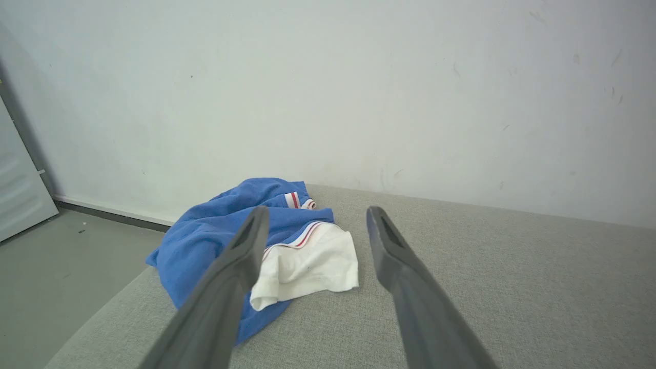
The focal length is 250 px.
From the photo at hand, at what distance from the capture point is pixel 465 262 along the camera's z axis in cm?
29.8

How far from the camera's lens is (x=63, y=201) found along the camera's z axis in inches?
43.01

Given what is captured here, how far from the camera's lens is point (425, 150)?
572 mm

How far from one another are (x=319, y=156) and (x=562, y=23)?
533mm

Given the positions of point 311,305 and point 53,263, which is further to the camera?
point 53,263

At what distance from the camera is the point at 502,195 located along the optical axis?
0.564m

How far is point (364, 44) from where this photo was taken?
20.20 inches

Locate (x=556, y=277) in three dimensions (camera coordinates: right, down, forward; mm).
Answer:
(262, 113, 276)

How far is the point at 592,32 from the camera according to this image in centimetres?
39.6

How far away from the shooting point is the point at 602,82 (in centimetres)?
42.2

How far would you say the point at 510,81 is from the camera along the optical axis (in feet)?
1.531

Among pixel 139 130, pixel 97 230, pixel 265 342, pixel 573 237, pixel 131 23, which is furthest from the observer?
pixel 97 230

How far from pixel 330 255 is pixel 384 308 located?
0.074 m

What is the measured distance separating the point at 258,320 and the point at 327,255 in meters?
0.090

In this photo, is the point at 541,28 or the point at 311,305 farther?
the point at 541,28

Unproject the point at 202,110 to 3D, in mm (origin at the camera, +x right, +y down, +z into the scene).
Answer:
(-342, -187, 692)

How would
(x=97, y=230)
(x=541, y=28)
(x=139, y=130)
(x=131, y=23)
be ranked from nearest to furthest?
(x=541, y=28) → (x=131, y=23) → (x=139, y=130) → (x=97, y=230)

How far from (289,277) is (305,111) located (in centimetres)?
44.0

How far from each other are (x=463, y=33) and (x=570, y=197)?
419mm

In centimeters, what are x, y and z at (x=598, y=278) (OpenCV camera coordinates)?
(31.3, 11.5, 27.1)

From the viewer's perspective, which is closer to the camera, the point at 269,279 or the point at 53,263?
the point at 269,279

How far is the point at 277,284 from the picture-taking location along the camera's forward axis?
9.35 inches

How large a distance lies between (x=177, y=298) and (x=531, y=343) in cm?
31.2
